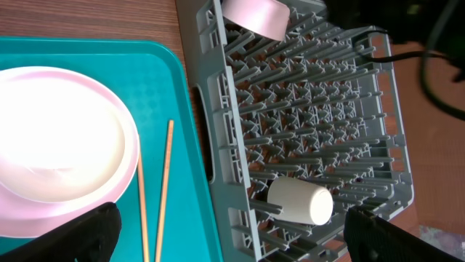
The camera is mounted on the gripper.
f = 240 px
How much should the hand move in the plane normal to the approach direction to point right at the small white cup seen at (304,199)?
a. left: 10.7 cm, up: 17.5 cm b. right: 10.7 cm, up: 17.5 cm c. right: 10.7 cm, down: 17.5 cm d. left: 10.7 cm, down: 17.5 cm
c.
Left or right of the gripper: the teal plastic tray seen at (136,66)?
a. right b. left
b.
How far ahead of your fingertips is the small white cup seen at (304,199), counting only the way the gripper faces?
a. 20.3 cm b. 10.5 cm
a.
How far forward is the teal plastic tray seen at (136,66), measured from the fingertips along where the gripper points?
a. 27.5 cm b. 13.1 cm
a.
